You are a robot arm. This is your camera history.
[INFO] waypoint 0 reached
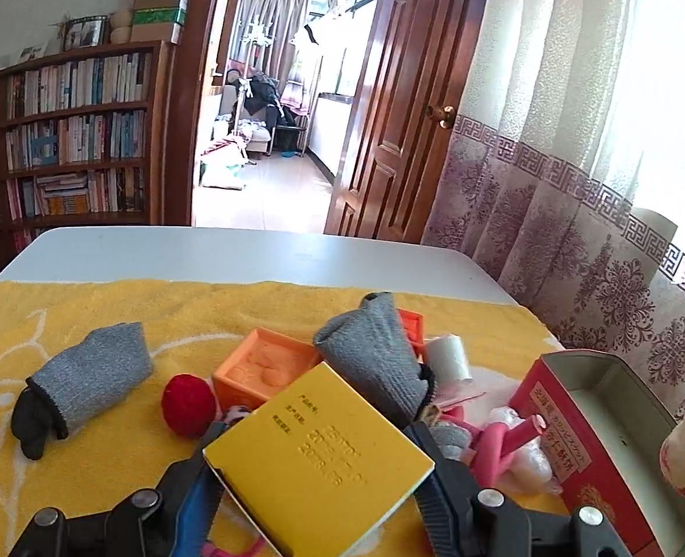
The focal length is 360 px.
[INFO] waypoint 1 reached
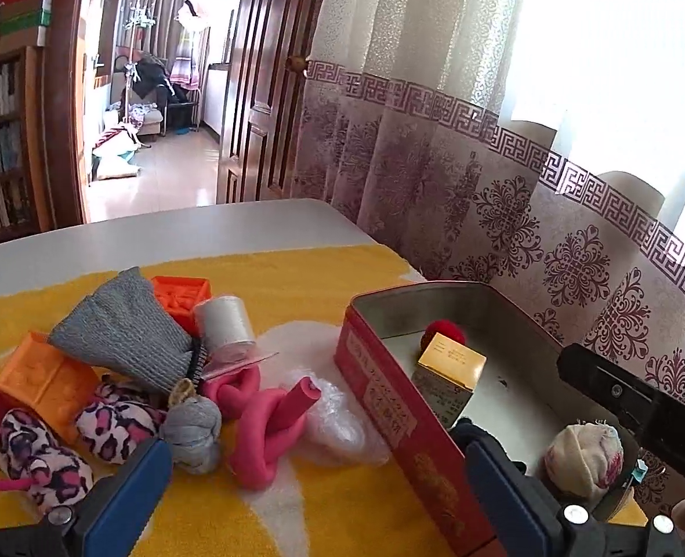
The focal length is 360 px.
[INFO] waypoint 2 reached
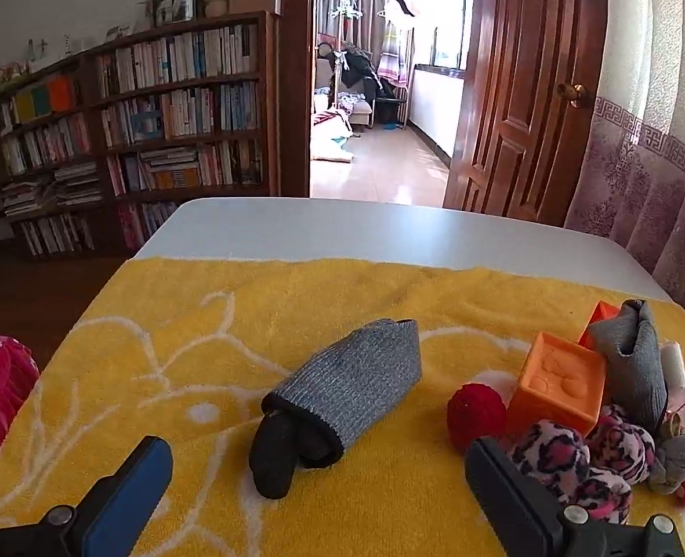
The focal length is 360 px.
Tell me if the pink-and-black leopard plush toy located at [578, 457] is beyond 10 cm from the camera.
yep
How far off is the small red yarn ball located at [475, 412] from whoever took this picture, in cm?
Approximately 17.6 cm.
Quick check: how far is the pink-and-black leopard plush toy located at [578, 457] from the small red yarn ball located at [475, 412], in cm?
~6.6 cm
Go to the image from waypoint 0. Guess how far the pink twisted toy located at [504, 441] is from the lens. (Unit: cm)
Somewhere near 21.1 cm.
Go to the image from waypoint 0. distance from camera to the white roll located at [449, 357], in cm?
26.5 cm or so.
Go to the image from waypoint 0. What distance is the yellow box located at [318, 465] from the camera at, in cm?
Maybe 7.7 cm.
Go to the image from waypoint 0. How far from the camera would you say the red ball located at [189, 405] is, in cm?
Depth: 19.6 cm.
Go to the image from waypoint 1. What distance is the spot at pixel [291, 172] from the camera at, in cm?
Estimated at 111.0 cm.
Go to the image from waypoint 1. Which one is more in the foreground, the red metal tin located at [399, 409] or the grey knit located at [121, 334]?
It looks like the grey knit is nearer.
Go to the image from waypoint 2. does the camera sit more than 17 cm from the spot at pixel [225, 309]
yep
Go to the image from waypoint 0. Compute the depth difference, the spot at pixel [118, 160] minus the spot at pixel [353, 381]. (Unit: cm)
102.2 cm farther.
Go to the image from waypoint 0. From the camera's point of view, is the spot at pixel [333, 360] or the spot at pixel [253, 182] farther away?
The spot at pixel [253, 182] lies farther out.
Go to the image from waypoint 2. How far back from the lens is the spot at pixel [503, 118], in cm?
It's roughly 120.7 cm from the lens.
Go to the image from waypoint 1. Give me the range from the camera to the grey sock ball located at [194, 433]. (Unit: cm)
Approximately 16.3 cm.
